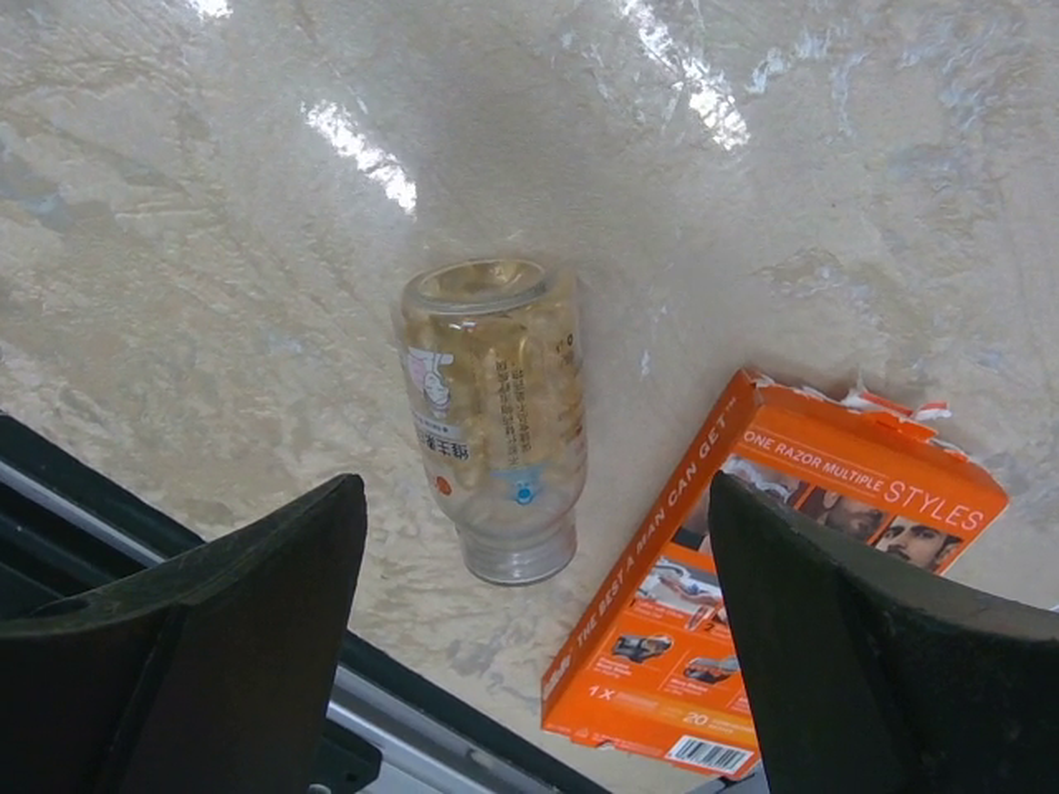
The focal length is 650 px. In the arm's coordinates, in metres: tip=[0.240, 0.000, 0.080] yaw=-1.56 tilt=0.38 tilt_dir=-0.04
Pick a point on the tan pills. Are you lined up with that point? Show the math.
Tan pills: pixel (498, 354)
Where the gripper would land: (535, 424)
Error right in the picture ≈ -0.010 m
Error up in the picture ≈ 0.020 m
Picture right, in the arm's axes = (cos(yaw), sin(yaw)) = (cos(-1.56), sin(-1.56)) = (0.011, -1.000)
Picture up, in the arm's axes = (-sin(yaw), cos(yaw)) = (1.000, 0.011)
Move = error right × picture right + error up × picture up = -0.010 × (0.011, -1.000) + 0.020 × (1.000, 0.011) = (0.020, 0.010) m
Goal = tip + move = (0.240, 0.000) + (0.020, 0.010) = (0.260, 0.010) m
Distance to move = √(0.020² + 0.010²) = 0.022 m
Lined up (within 0.02 m)? 0.022 ≥ 0.02, so no
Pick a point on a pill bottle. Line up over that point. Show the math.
Pill bottle: pixel (492, 416)
Where the gripper would land: (535, 424)
Error right in the picture ≈ -0.012 m
Error up in the picture ≈ 0.004 m
Picture right, in the arm's axes = (cos(yaw), sin(yaw)) = (cos(-1.56), sin(-1.56)) = (0.011, -1.000)
Picture up, in the arm's axes = (-sin(yaw), cos(yaw)) = (1.000, 0.011)
Move = error right × picture right + error up × picture up = -0.012 × (0.011, -1.000) + 0.004 × (1.000, 0.011) = (0.004, 0.012) m
Goal = tip + move = (0.240, 0.000) + (0.004, 0.012) = (0.244, 0.012) m
Distance to move = √(0.004² + 0.012²) = 0.013 m
Lined up already (within 0.02 m)? 0.013 < 0.02, so yes
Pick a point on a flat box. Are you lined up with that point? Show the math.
Flat box: pixel (675, 626)
Where the gripper would land: (535, 424)
Error right in the picture ≈ 0.052 m
Error up in the picture ≈ -0.102 m
Picture right, in the arm's axes = (cos(yaw), sin(yaw)) = (cos(-1.56), sin(-1.56)) = (0.011, -1.000)
Picture up, in the arm's axes = (-sin(yaw), cos(yaw)) = (1.000, 0.011)
Move = error right × picture right + error up × picture up = 0.052 × (0.011, -1.000) + (-0.102) × (1.000, 0.011) = (-0.101, -0.053) m
Goal = tip + move = (0.240, 0.000) + (-0.101, -0.053) = (0.139, -0.053) m
Distance to move = √((-0.101)² + (-0.053)²) = 0.114 m
Lined up (within 0.02 m)? 0.114 ≥ 0.02, so no
